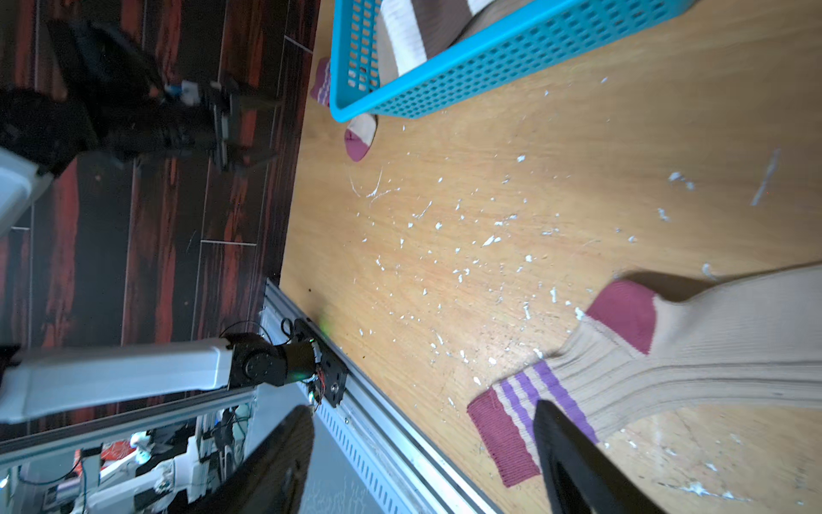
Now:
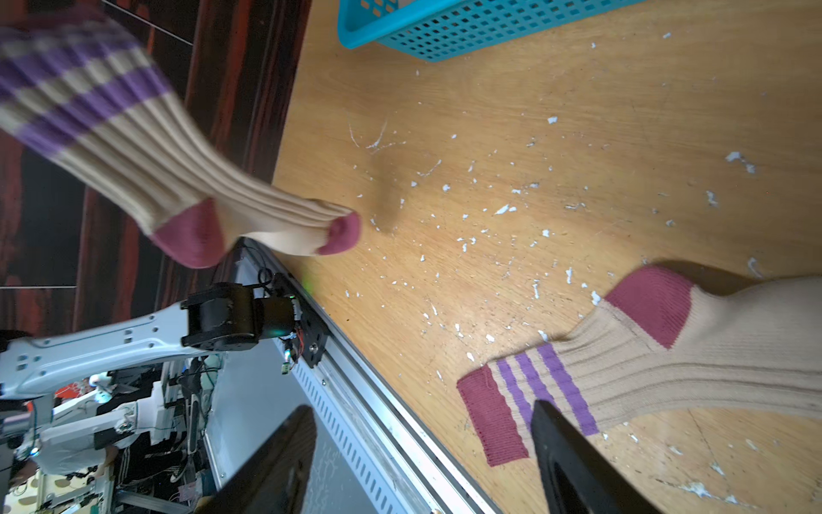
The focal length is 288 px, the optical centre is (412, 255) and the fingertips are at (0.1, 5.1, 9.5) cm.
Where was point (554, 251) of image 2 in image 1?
[538, 274]
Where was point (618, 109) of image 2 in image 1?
[574, 144]
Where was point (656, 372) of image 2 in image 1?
[640, 378]
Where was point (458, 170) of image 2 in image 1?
[447, 209]
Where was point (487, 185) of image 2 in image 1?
[473, 220]
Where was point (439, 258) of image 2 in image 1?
[439, 291]
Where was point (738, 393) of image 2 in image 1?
[713, 390]
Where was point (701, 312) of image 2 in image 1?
[666, 318]
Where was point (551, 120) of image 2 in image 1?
[520, 158]
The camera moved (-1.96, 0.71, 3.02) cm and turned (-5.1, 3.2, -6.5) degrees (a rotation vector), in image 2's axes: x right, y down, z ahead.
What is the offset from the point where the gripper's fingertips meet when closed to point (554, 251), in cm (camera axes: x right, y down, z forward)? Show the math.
In image 1: (538, 274)
Lens distortion: small
Without the rotation = (538, 274) rotated by (5.1, -3.2, 6.5) degrees = (517, 261)
Disparity in x = 517 - 554 = -37 px
Pixels from centre = 517 - 412 = 105 px
Depth = (focal length * move right - pixels from centre * move ahead) / disparity = (288 * (-1.96) - 105 * 3.02) / (-37) = (-564.48 - 317.1) / (-37) = -881.58 / (-37) = 23.8 cm
Right of the camera = (x - centre x) * depth / focal length = (554 - 412) * 23.8 / 288 = 11.7 cm
Down from the camera = (y - centre y) * depth / focal length = (251 - 255) * 23.8 / 288 = -0.3 cm
From the fingertips = (right, down, depth) - fingertips = (11.7, -0.3, 23.8) - (0.1, 5.1, 9.5) = (11.6, -5.4, 14.3) cm
Is that point where the fingertips would close? no
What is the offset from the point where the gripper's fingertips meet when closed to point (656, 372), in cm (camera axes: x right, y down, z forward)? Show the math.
In image 1: (640, 378)
Lens distortion: small
Without the rotation = (640, 378) rotated by (5.1, -3.2, 6.5) degrees = (595, 367)
Disparity in x = 595 - 656 = -61 px
Pixels from centre = 595 - 412 = 183 px
Depth = (focal length * move right - pixels from centre * move ahead) / disparity = (288 * (-1.96) - 183 * 3.02) / (-61) = (-564.48 - 552.66) / (-61) = -1117.14 / (-61) = 18.3 cm
Right of the camera: about 15.5 cm
Down from the camera: about 7.0 cm
From the fingertips = (right, down, depth) - fingertips = (15.5, 7.0, 18.3) - (0.1, 5.1, 9.5) = (15.4, 1.9, 8.8) cm
Is that point where the fingertips would close? no
